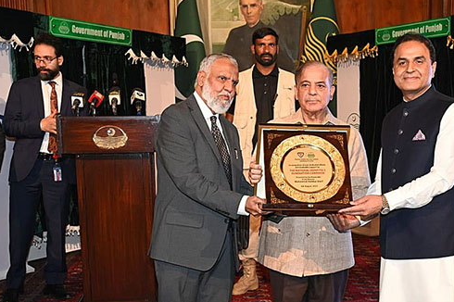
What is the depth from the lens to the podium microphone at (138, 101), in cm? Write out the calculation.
Opposite edges: (138, 87), (138, 115)
True span parallel to the image plane ~ 16.1 cm
Apparent span = 115 - 87 = 28 px
Focal length ~ 670 px
Depth = focal length * true span / apparent span = 670 * 16.1 / 28 = 385.3 cm
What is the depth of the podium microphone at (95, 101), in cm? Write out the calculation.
Opposite edges: (99, 91), (89, 114)
True span parallel to the image plane ~ 14.6 cm
Apparent span = sqrt((99 - 89)**2 + (114 - 91)**2) = 25 px
Depth = focal length * true span / apparent span = 670 * 14.6 / 25 = 391.3 cm
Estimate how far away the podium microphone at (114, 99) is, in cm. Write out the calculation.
Opposite edges: (114, 85), (114, 115)
True span parallel to the image plane ~ 16.8 cm
Apparent span = 115 - 85 = 30 px
Depth = focal length * true span / apparent span = 670 * 16.8 / 30 = 375.2 cm
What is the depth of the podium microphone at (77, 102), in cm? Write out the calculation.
Opposite edges: (77, 92), (78, 116)
True span parallel to the image plane ~ 15.0 cm
Apparent span = sqrt((78 - 77)**2 + (116 - 92)**2) = 24 px
Depth = focal length * true span / apparent span = 670 * 15.0 / 24 = 418.8 cm
